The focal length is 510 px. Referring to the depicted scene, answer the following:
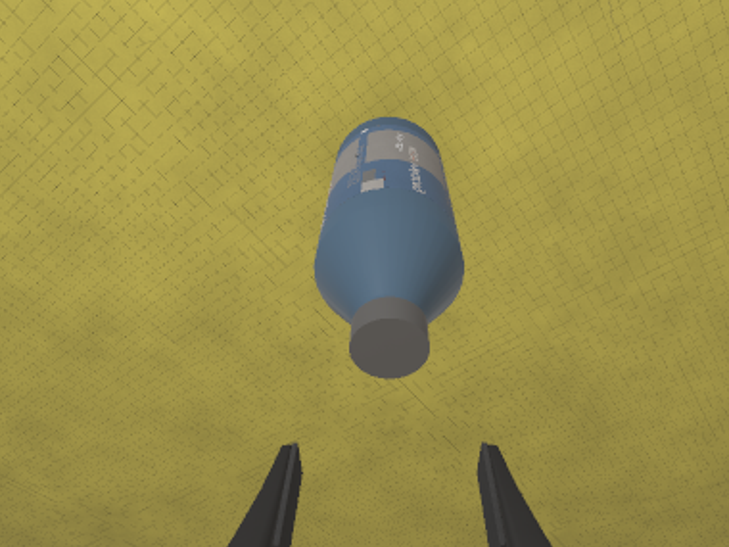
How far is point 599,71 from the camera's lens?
0.960 ft

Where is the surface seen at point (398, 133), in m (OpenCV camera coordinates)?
(0.019, -0.075, 0.287)

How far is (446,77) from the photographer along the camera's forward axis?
0.299 meters

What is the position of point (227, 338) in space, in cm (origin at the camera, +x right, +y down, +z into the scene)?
(-10.8, 5.4, 41.1)

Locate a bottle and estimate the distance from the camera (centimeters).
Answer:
[388, 244], 20.5 centimeters

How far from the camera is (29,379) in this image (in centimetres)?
44.3

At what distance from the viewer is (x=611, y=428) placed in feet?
1.490

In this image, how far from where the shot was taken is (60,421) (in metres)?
0.472

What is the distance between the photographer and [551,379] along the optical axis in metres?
0.422

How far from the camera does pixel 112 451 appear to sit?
19.46 inches

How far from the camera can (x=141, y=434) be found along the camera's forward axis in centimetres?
47.9
